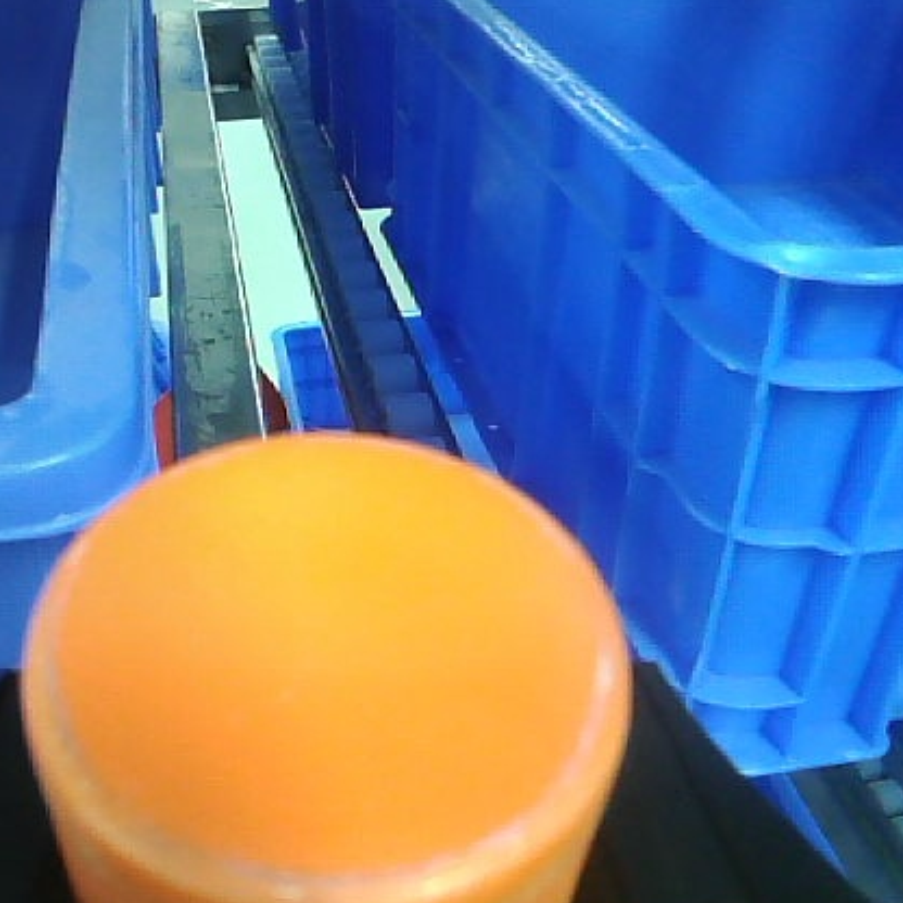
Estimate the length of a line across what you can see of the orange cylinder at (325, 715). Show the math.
Physical size ≈ 4.5 cm
Edges: (22, 715), (630, 715)
Size in the image = 630 - 22 = 608 px
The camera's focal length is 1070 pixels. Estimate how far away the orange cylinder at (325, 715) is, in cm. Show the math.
Distance = focal length × physical size / size in the image = 1070 × 4.5 / 608 = 7.9 cm
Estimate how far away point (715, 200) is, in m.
0.242
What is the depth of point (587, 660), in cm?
8.0
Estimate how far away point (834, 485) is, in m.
0.248
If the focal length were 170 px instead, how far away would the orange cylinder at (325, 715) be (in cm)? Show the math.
Distance = focal length × physical size / size in the image = 170 × 4.5 / 608 = 1.3 cm
